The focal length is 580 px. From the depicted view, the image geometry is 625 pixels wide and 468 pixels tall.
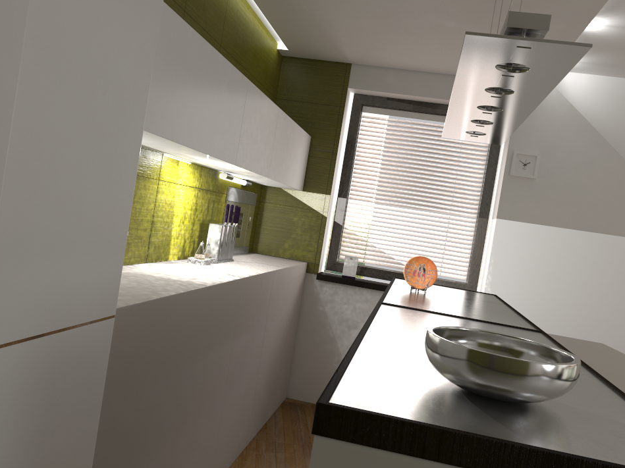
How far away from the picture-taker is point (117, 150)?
1.55m

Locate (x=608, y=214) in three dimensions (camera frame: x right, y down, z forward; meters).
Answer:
(2.09, -0.13, 4.10)

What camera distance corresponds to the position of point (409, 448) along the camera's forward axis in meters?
0.93

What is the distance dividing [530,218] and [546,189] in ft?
0.79

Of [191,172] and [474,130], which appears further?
[191,172]

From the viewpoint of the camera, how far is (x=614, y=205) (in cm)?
409

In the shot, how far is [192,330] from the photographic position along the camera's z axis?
2329 millimetres

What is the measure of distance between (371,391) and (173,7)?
7.38 feet

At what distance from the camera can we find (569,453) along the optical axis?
898 millimetres

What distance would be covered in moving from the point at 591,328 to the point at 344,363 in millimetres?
3459

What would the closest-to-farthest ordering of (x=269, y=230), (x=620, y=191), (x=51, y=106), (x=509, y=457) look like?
(x=509, y=457)
(x=51, y=106)
(x=620, y=191)
(x=269, y=230)

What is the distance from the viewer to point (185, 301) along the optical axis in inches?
86.8

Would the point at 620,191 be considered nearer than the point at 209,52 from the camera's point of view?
No

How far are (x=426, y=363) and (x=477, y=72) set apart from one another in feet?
3.32

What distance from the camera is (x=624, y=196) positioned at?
13.4 feet

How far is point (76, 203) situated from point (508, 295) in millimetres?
3475

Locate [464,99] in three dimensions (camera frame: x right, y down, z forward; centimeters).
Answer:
(60, -53, 229)

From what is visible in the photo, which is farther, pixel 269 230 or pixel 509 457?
pixel 269 230

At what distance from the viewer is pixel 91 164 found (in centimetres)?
144

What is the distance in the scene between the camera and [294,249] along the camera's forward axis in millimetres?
4613

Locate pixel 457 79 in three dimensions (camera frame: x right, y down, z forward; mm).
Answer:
(501, -535, 2014)

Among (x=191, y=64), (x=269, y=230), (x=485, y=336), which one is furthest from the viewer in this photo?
(x=269, y=230)

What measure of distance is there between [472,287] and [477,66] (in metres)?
2.94
